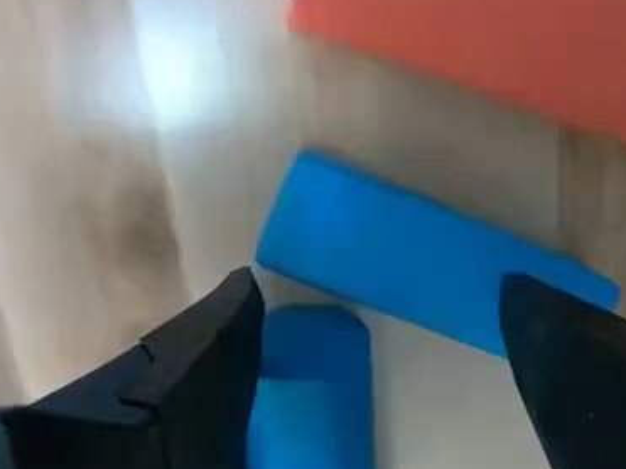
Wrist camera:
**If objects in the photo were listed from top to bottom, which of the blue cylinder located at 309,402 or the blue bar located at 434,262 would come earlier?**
The blue bar

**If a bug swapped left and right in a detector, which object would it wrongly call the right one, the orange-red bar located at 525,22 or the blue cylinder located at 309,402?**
The blue cylinder

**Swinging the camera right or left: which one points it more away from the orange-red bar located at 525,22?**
Left

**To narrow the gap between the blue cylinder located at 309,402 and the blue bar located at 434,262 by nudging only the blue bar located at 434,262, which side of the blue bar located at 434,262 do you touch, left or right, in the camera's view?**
Right

